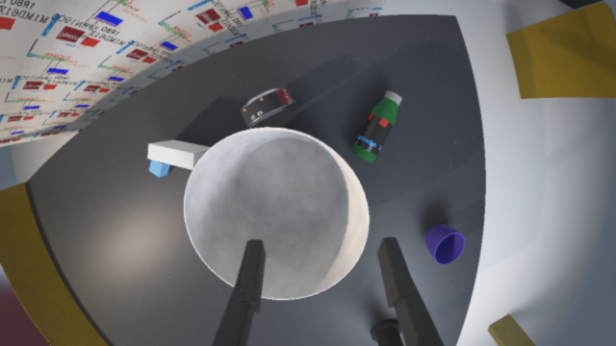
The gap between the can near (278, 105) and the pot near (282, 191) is 1.6 cm.
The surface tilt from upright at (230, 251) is 4 degrees.
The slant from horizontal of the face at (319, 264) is 86 degrees.
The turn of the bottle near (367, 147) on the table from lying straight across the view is 63 degrees.
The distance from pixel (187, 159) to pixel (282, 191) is 17.9 cm.
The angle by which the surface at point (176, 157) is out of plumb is 90 degrees.
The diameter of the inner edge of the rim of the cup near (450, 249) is 7.3 cm.
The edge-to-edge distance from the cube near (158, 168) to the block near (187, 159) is 1.9 cm.
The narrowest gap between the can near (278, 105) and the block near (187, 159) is 9.0 cm.
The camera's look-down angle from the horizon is 78 degrees.
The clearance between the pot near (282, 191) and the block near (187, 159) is 4.6 cm.
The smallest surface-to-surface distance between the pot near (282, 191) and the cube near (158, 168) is 15.1 cm.
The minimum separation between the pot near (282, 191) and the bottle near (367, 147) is 3.3 cm.
